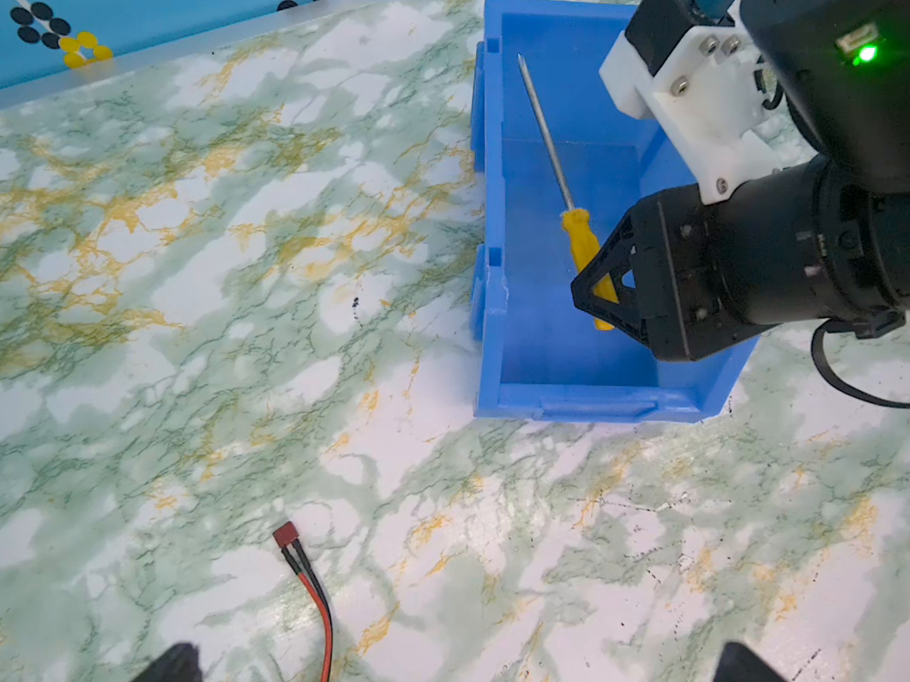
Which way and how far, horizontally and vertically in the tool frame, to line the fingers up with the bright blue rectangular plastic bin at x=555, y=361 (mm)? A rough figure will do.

81 millimeters to the right and 80 millimeters down

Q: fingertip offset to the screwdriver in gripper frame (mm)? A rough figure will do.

76 millimeters to the right, 24 millimeters up and 250 millimeters forward

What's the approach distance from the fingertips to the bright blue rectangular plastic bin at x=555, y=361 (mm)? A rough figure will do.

287 millimeters

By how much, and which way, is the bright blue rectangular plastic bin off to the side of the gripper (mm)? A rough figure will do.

81 millimeters to the right

